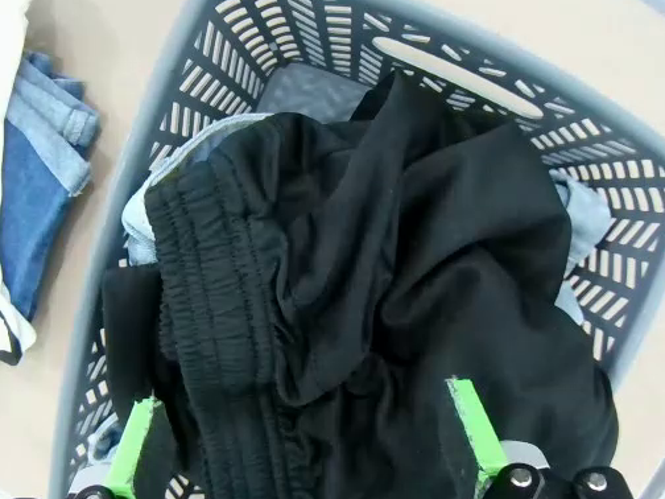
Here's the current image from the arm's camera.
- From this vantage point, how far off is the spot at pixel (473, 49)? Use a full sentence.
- The distance from the camera to the spot at pixel (473, 49) is 16.7 cm.
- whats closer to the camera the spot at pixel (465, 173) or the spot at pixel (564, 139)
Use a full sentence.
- Looking at the spot at pixel (465, 173) and the spot at pixel (564, 139), what sits nearer the lens is the spot at pixel (465, 173).
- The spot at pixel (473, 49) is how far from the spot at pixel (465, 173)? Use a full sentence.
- The Euclidean distance from the spot at pixel (465, 173) to the spot at pixel (473, 49) measures 4.8 cm.
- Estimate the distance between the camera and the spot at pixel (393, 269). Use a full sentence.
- From the viewpoint of this photo, the spot at pixel (393, 269) is 17.6 cm away.
